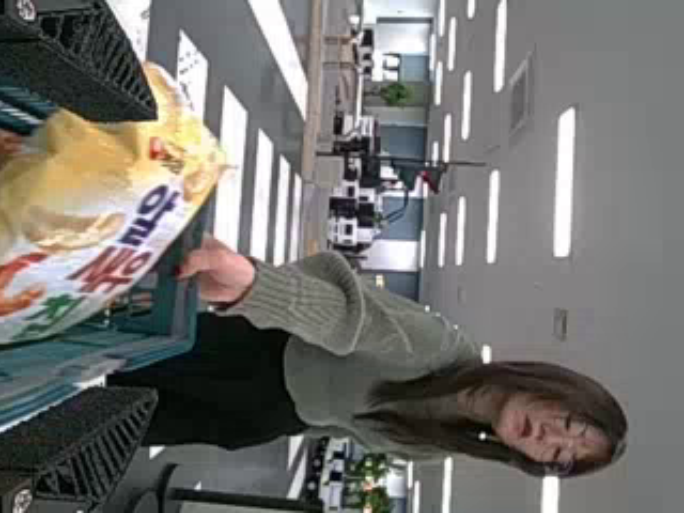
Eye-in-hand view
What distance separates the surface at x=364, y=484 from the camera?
About 10.14 m.
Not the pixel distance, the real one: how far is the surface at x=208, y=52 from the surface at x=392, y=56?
About 8.45 m.
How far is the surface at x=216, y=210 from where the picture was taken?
About 3.13 m.
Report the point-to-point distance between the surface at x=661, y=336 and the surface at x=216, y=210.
About 2.79 m.
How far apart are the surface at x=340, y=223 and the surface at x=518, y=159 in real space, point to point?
About 4.39 m.
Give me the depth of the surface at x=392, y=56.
About 10.38 m.
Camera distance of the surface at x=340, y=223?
About 9.30 m.
